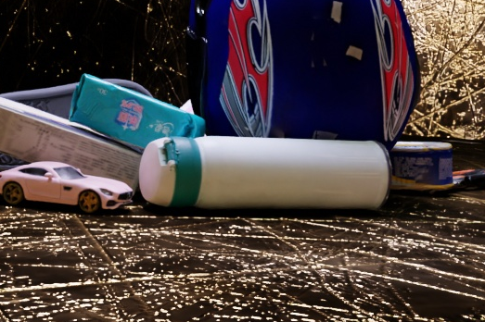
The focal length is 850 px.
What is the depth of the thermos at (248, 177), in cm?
76.8
